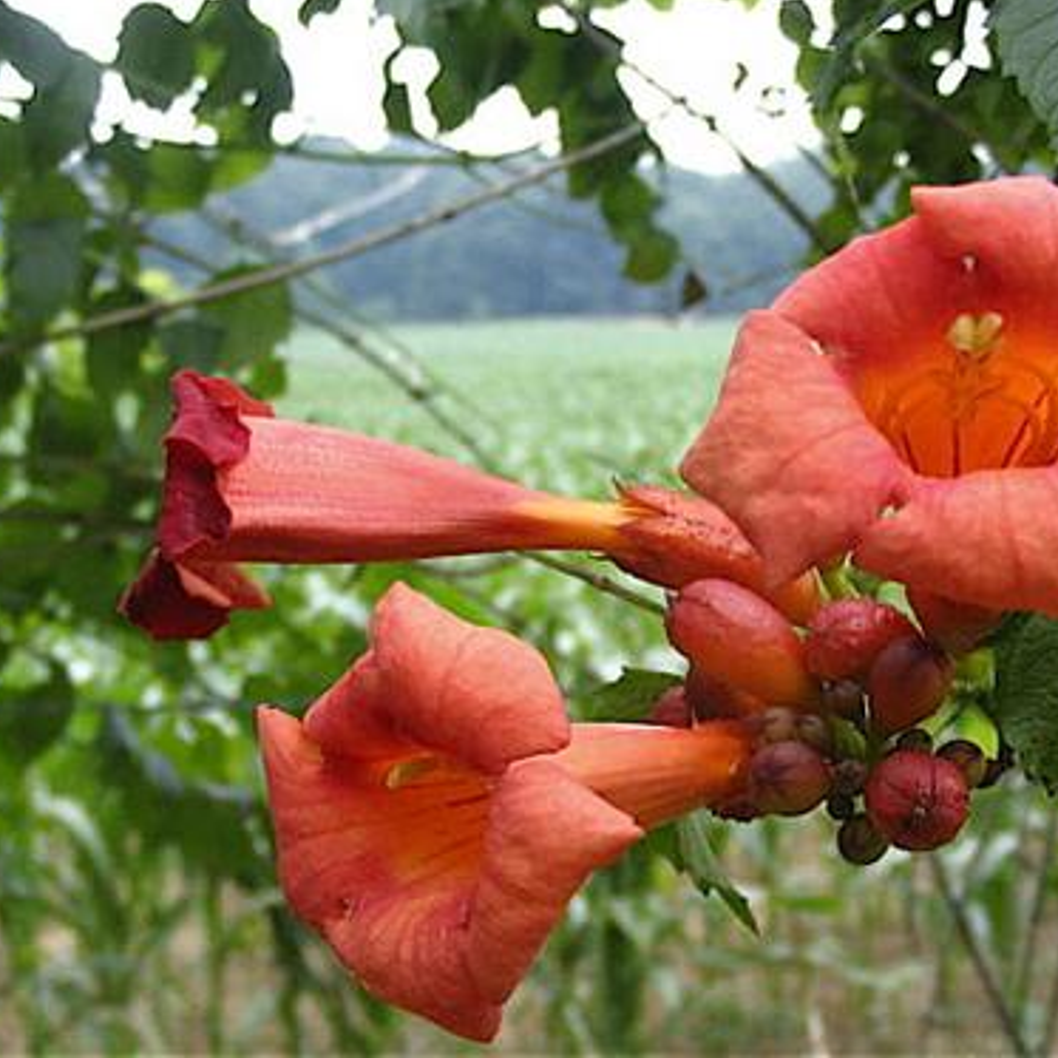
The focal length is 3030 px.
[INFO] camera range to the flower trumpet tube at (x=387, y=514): 354 mm
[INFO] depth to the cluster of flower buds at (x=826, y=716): 341 mm
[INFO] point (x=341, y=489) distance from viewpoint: 353 mm
